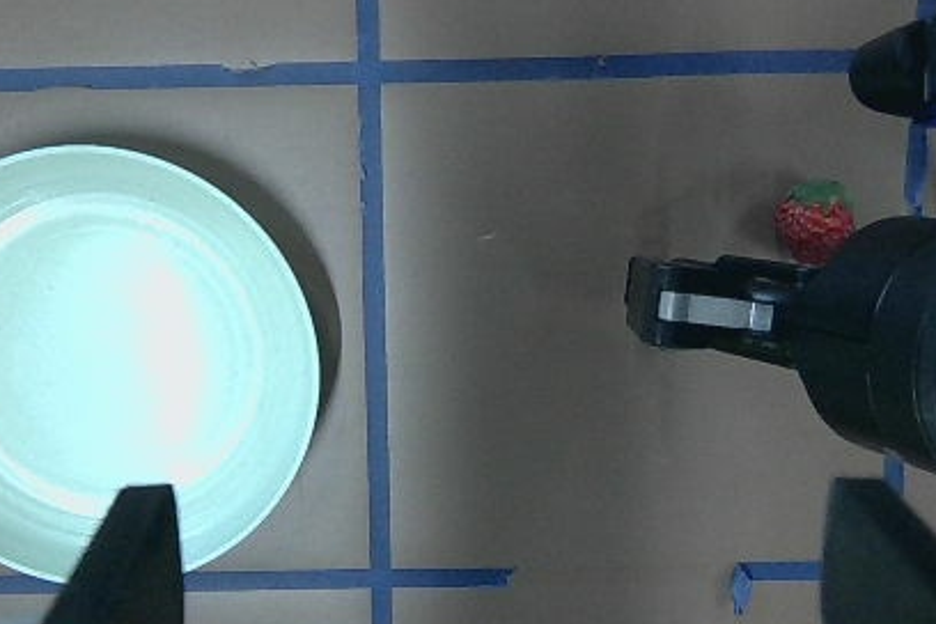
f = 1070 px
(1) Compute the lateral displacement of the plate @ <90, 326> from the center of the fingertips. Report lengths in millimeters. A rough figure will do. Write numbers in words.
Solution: left by one hundred sixty-six millimetres
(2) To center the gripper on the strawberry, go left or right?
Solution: right
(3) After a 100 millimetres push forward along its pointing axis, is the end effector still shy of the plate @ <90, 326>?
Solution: yes
